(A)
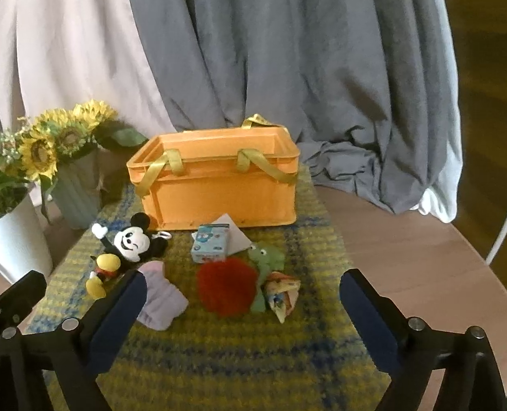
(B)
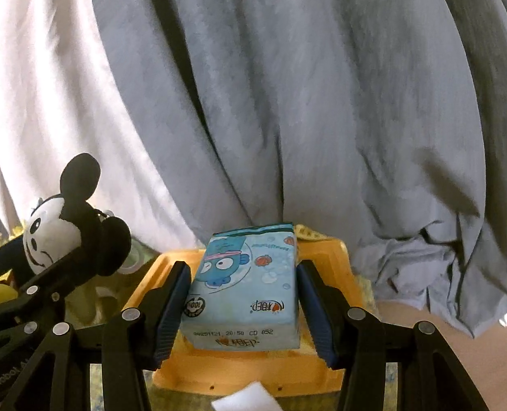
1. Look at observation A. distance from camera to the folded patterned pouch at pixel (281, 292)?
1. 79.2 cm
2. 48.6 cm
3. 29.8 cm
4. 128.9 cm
3
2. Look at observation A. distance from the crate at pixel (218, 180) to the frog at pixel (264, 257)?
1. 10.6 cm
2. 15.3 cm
2
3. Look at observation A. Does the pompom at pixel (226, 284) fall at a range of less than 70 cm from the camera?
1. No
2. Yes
2
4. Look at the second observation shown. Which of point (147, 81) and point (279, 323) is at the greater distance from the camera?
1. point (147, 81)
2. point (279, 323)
1
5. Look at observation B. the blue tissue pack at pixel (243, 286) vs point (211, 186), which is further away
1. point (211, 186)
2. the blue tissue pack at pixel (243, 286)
1
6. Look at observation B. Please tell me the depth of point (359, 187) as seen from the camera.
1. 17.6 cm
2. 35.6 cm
2
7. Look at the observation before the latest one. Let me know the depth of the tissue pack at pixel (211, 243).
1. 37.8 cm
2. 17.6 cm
1
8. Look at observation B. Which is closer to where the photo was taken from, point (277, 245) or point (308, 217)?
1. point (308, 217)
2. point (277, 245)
2
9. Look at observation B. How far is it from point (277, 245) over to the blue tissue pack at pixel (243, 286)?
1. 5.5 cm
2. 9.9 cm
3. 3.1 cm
3
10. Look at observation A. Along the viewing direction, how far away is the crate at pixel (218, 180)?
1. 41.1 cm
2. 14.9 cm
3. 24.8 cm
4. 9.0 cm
1
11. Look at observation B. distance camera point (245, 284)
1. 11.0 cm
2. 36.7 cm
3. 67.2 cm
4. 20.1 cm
1
